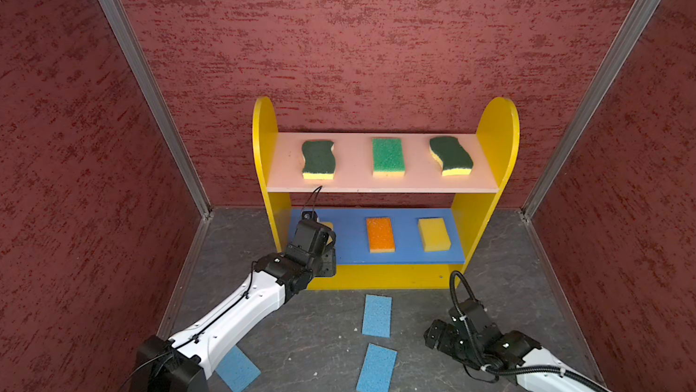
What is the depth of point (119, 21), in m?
0.782
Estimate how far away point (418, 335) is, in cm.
93.7
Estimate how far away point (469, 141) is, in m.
0.809
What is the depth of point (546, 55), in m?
0.851
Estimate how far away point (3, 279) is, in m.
0.547
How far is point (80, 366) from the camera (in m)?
0.708
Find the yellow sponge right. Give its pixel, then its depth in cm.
(435, 236), 94.1 cm
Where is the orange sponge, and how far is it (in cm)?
(380, 232), 95.9 cm
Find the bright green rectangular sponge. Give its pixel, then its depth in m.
(388, 161), 0.732 m
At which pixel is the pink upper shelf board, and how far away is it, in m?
(353, 153), 0.777 m
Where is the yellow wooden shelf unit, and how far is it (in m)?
(264, 119), 0.652 m
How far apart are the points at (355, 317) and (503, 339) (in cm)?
44.6
